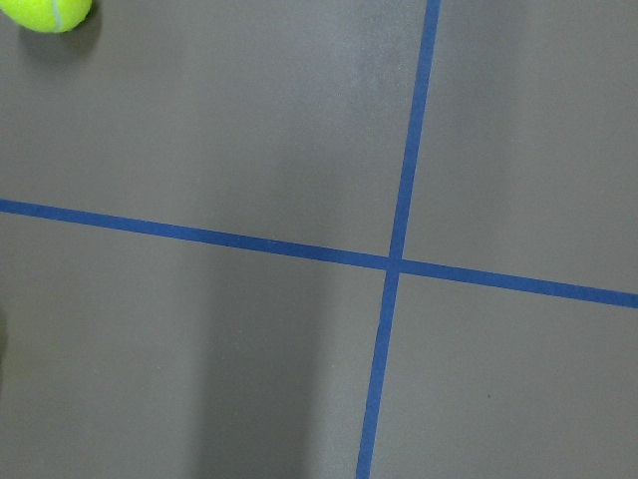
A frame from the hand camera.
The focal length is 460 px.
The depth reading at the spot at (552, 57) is 34.2 centimetres.
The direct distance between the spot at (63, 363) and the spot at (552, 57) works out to 44.4 centimetres.
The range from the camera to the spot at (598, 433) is 33.1 centimetres.
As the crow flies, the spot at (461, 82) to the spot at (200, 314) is 26.6 centimetres.
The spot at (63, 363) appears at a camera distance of 36.3 centimetres.
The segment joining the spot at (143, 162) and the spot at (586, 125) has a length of 33.8 centimetres.
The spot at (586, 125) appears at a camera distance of 33.9 centimetres.
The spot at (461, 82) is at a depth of 34.7 centimetres.
